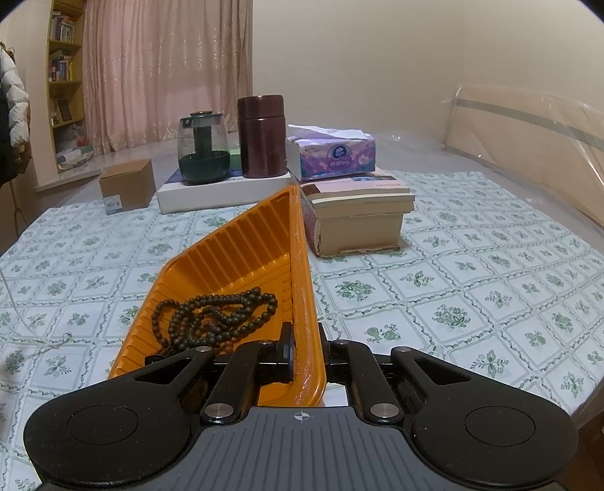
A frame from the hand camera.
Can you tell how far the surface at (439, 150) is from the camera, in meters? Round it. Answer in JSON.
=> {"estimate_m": 1.3}
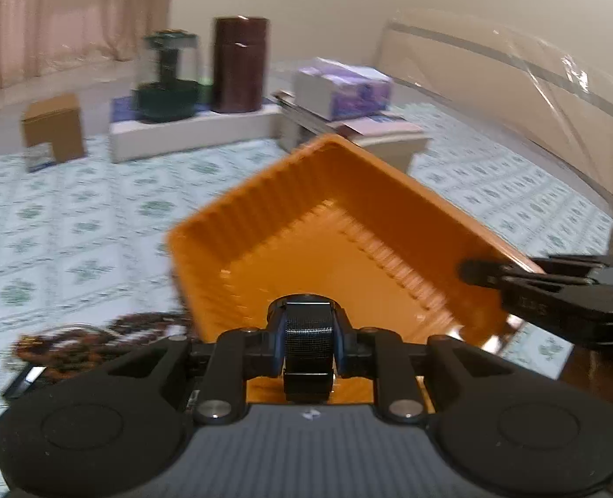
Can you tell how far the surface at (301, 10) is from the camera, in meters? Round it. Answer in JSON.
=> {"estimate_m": 1.3}
